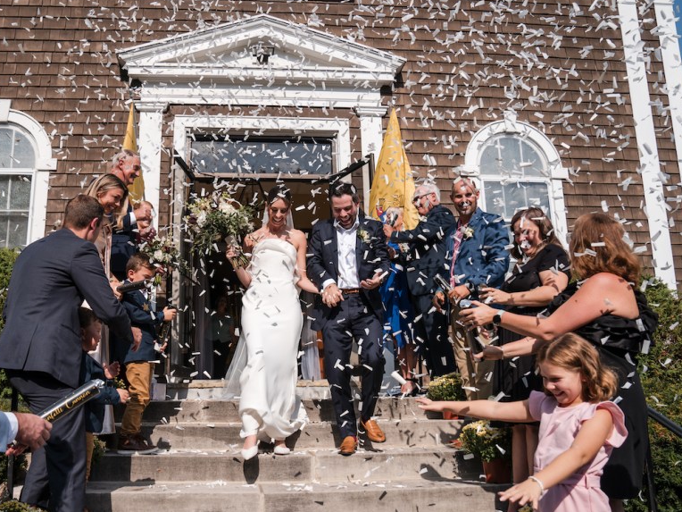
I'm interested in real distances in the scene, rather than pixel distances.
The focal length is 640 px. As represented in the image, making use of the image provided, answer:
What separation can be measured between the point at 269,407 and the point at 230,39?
594 centimetres

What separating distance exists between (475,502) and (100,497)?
2667mm

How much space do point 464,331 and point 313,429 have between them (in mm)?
1562

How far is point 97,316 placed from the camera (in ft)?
11.3

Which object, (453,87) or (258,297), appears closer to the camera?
(258,297)

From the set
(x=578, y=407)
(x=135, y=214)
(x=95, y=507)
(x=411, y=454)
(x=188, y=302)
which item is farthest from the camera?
(x=188, y=302)

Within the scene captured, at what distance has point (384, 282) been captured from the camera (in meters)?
7.05

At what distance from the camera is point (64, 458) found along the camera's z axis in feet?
10.8

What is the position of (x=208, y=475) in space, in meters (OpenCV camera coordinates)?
(-1.04, 1.72, 4.95)

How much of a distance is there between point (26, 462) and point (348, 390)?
101 inches

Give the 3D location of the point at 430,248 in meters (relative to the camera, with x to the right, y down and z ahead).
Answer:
(0.87, -0.07, 6.21)

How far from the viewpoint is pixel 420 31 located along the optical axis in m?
9.83

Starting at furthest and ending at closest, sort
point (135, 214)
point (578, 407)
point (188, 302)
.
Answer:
point (188, 302)
point (135, 214)
point (578, 407)

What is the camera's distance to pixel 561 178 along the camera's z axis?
9740mm

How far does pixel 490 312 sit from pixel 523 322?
0.17 m

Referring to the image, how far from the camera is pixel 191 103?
29.6 ft

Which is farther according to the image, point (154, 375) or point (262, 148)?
point (262, 148)

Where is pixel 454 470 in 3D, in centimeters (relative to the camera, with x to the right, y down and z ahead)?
(92, 174, 519)

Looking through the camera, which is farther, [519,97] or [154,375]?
[519,97]

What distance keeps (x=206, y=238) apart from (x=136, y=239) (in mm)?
888

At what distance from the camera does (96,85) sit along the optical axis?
9.00 m

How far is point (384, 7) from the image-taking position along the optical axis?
9858 millimetres

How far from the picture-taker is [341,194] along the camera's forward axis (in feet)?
18.9
